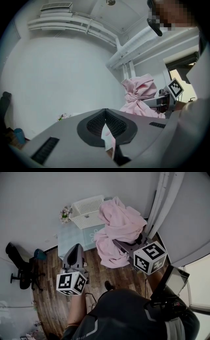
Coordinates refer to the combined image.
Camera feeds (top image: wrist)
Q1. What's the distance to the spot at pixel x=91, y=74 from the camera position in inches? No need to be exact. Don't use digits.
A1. thirty-seven inches

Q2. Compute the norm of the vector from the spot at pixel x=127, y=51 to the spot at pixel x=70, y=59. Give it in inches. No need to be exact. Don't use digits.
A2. forty-two inches

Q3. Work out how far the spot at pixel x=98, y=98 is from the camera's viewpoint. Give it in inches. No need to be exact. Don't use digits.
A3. thirty-six inches

